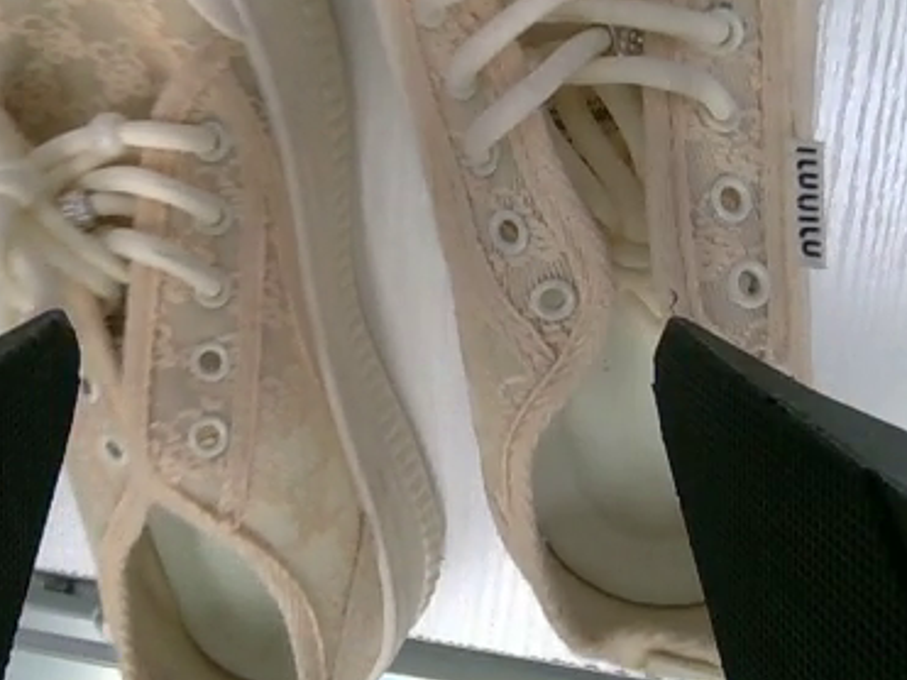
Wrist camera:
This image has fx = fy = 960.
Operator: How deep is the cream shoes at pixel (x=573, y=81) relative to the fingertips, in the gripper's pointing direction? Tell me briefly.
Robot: Around 2.1 in forward.
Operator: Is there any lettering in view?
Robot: Yes, on a small side tag.
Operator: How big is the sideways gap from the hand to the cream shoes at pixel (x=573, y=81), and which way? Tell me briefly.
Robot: Approximately 1.5 in right.
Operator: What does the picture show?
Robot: Two pale beige lace-up shoes lie on a white, wood-grain-patterned surface between two black gripper fingers.
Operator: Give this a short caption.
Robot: Gripper over a pair of beige sneakers
